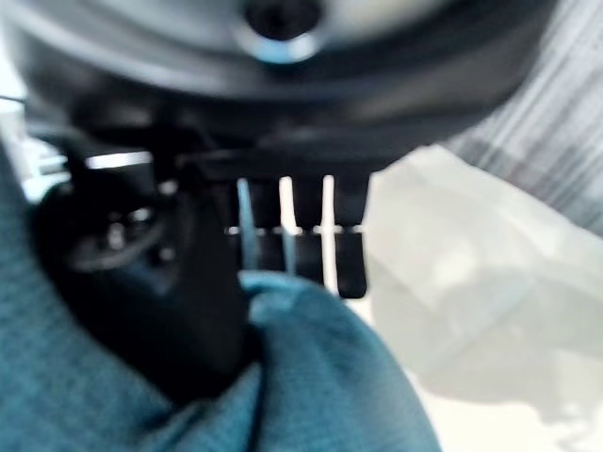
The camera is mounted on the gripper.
**Question:** distance from pixel column 193, row 98 to pixel column 410, row 125?
A: 0.04 m
B: 0.03 m
**Answer:** A

**Question:** How far is pixel column 45, row 416 from me, looking through this camera?
A: 0.04 m
B: 0.02 m
**Answer:** A

**Question:** How far is pixel column 193, row 98 from where the picture was taken?
A: 0.08 m
B: 0.05 m
C: 0.13 m
**Answer:** B

**Question:** is pixel column 452, row 301 further away than 0.24 m from cam
A: Yes
B: No
**Answer:** A

